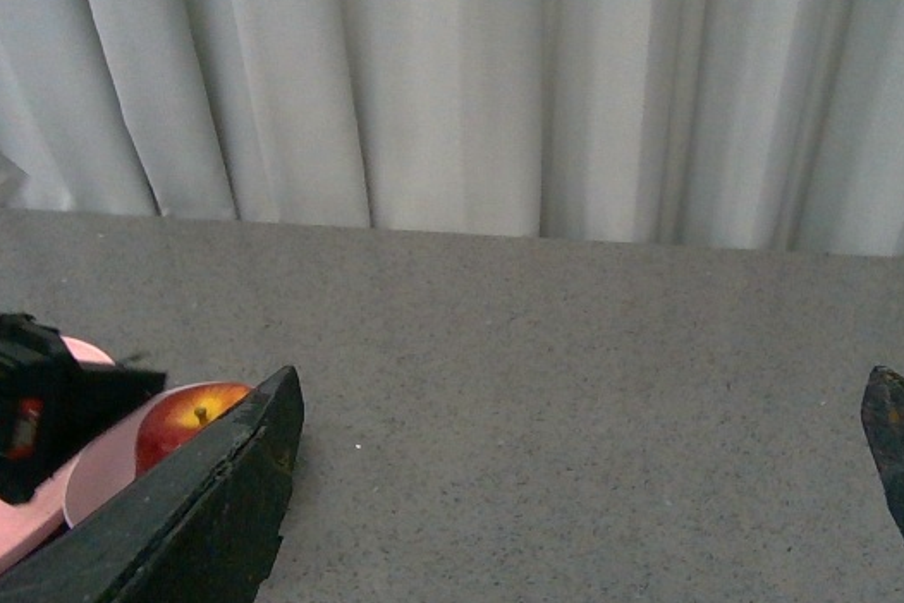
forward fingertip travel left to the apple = 8.2 inches.
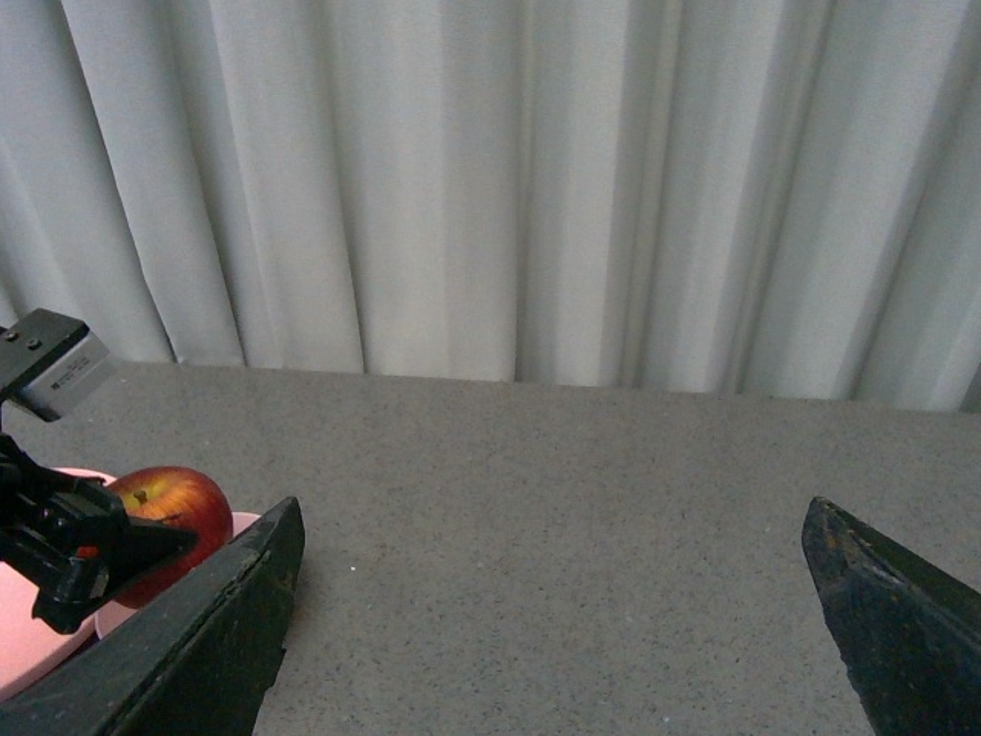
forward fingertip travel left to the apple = 7.5 inches.
